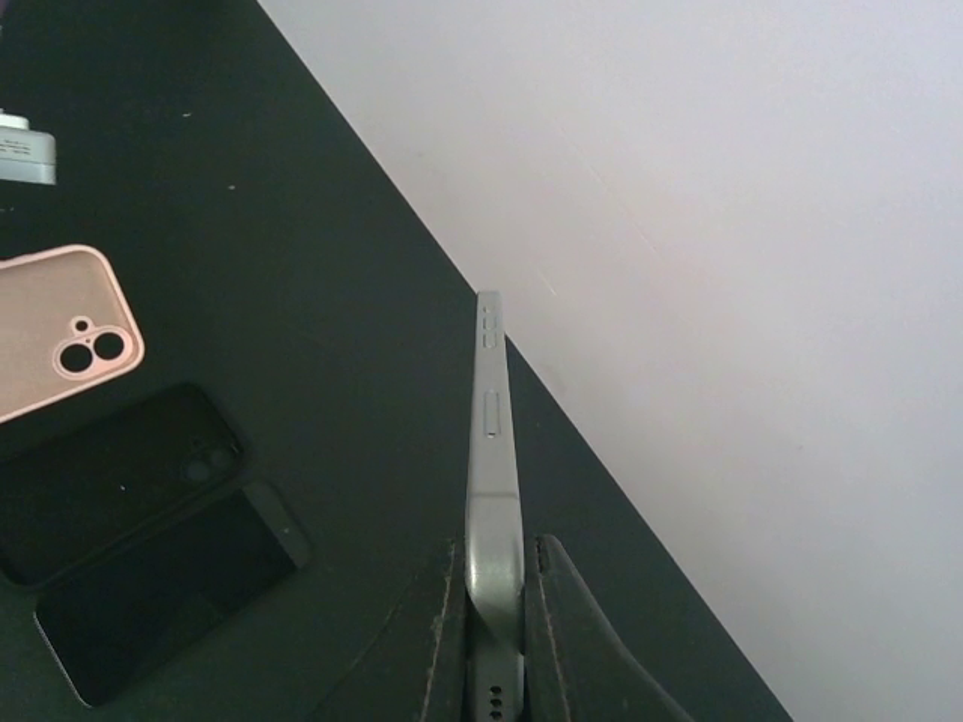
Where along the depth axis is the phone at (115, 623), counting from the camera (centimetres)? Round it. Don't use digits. Thirty-three centimetres
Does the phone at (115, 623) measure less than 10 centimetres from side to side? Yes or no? Yes
